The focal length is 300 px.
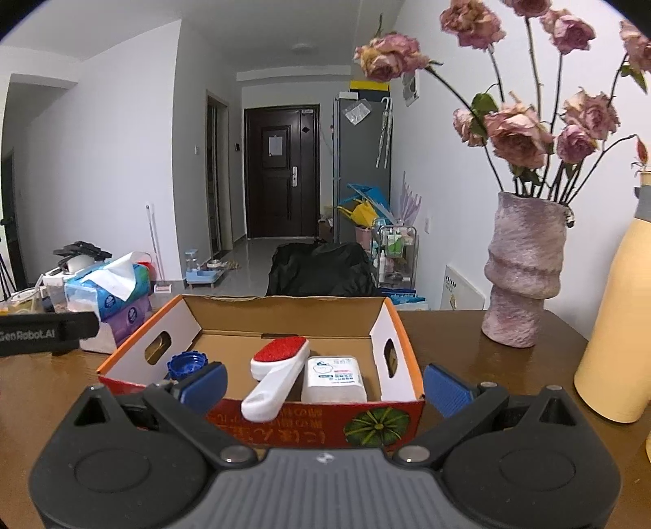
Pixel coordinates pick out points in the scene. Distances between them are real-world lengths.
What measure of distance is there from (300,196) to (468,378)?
442.1cm

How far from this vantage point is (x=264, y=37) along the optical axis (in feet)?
8.027

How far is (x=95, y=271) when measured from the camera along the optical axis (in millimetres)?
381

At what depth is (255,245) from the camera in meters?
4.222

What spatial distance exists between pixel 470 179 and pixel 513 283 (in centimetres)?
90.5

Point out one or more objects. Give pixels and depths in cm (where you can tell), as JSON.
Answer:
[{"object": "yellow bottle", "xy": [619, 326]}, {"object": "white rectangular pack", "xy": [335, 377], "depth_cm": 30.3}, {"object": "blue ridged cap", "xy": [188, 364]}]

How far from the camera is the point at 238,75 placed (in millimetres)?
3500

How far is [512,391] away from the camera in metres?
0.326

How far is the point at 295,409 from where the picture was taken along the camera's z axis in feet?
0.766

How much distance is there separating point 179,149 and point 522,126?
2.867 metres

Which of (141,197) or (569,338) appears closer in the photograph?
(569,338)

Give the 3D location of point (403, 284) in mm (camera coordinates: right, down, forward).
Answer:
(517, -61, 2005)

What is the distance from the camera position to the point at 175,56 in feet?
5.995

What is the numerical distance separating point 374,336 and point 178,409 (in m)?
0.384

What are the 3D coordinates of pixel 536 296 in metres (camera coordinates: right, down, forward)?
(0.308, 0.005, 0.369)

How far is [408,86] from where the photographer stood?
5.703 ft

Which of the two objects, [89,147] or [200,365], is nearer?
[200,365]

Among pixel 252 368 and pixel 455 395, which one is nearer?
pixel 455 395
